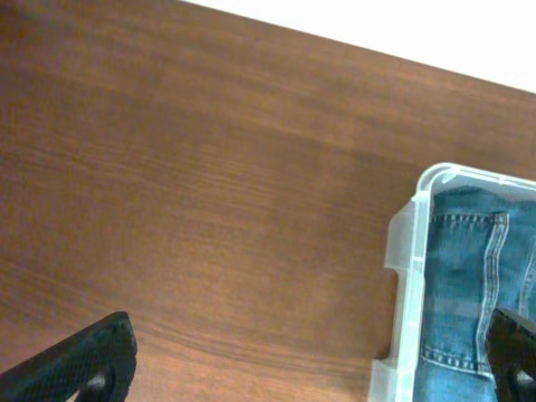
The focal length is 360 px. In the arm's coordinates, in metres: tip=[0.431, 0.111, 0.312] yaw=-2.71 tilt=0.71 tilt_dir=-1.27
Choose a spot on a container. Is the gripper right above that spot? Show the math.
Container: pixel (444, 176)
Where the gripper would land: (279, 302)
Offset right in the picture ≈ 0.141 m
Offset up in the picture ≈ 0.111 m
Picture right, in the arm's axes = (cos(yaw), sin(yaw)) = (cos(-2.71), sin(-2.71)) = (-0.908, -0.418)
Picture up, in the arm's axes = (-sin(yaw), cos(yaw)) = (0.418, -0.908)
Move = offset right * picture right + offset up * picture up = 0.141 * (-0.908, -0.418) + 0.111 * (0.418, -0.908) = (-0.082, -0.160) m
Target = tip + move = (0.431, 0.111) + (-0.082, -0.160) = (0.349, -0.049) m
Distance to move = sqrt((-0.082)^2 + (-0.160)^2) = 0.180 m
Lined up (within 0.02 m)? 0.180 >= 0.02, so no
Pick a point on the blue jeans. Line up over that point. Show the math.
Blue jeans: pixel (522, 256)
Where the gripper would land: (279, 302)
Offset right in the picture ≈ 0.214 m
Offset up in the picture ≈ 0.042 m
Picture right, in the arm's axes = (cos(yaw), sin(yaw)) = (cos(-2.71), sin(-2.71)) = (-0.908, -0.418)
Picture up, in the arm's axes = (-sin(yaw), cos(yaw)) = (0.418, -0.908)
Move = offset right * picture right + offset up * picture up = 0.214 * (-0.908, -0.418) + 0.042 * (0.418, -0.908) = (-0.177, -0.128) m
Target = tip + move = (0.431, 0.111) + (-0.177, -0.128) = (0.254, -0.017) m
Distance to move = sqrt((-0.177)^2 + (-0.128)^2) = 0.218 m
Lined up before the move (within 0.02 m)? 0.218 >= 0.02, so no
